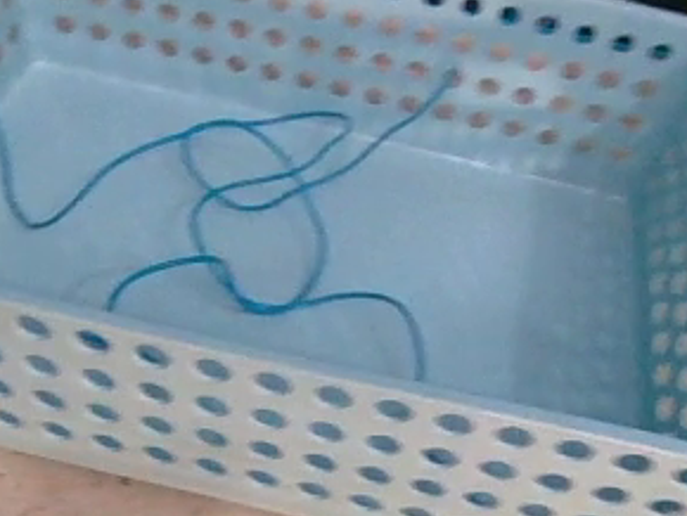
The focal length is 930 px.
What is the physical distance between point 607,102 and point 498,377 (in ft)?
0.422

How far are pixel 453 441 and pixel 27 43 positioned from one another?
277mm

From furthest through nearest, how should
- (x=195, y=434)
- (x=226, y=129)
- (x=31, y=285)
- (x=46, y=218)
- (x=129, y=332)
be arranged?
(x=226, y=129)
(x=46, y=218)
(x=31, y=285)
(x=195, y=434)
(x=129, y=332)

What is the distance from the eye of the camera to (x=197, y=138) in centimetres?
38.7

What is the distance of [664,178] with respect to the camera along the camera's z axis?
364 mm

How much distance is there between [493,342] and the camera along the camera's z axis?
1.076 ft

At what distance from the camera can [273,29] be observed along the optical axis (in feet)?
1.259

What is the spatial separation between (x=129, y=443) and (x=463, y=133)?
20.6 centimetres

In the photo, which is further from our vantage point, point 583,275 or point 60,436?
point 583,275

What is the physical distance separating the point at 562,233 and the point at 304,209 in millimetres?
105

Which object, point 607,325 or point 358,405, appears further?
point 607,325

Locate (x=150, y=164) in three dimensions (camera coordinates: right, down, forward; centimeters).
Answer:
(-7.6, -3.6, 37.1)

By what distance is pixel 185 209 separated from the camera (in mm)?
355

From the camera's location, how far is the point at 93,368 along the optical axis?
0.227m

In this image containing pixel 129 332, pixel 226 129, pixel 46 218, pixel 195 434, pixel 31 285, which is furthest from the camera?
pixel 226 129

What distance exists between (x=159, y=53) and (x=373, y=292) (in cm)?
14.6

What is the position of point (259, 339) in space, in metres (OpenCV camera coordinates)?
(-0.028, 0.028, 0.314)

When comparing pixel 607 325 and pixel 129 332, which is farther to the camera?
pixel 607 325

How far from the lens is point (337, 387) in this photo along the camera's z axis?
21.4 cm

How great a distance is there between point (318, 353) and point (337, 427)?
84mm

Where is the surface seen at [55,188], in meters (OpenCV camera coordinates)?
(-0.109, -0.026, 0.356)

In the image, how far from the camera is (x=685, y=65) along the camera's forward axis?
357 mm

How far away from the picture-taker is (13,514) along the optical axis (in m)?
0.261
